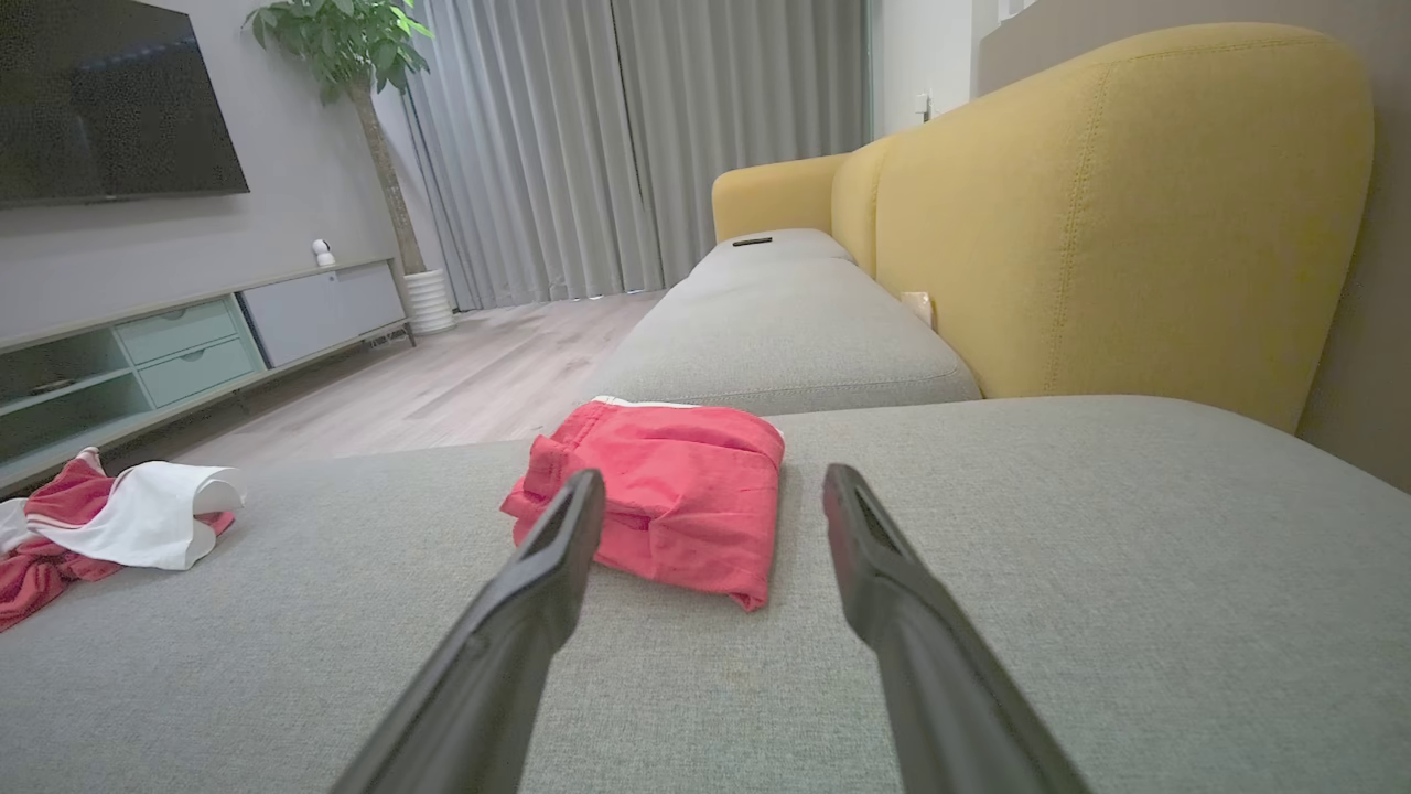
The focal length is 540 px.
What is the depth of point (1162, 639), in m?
0.226
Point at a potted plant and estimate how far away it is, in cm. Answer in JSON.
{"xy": [354, 66], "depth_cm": 284.7}
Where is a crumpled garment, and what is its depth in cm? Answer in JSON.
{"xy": [111, 525], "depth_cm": 38.6}
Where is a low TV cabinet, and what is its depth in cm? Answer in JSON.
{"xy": [198, 342], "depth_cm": 191.6}
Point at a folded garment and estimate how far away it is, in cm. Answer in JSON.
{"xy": [672, 492], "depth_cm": 27.8}
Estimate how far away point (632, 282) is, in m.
3.955
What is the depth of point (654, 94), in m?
3.429
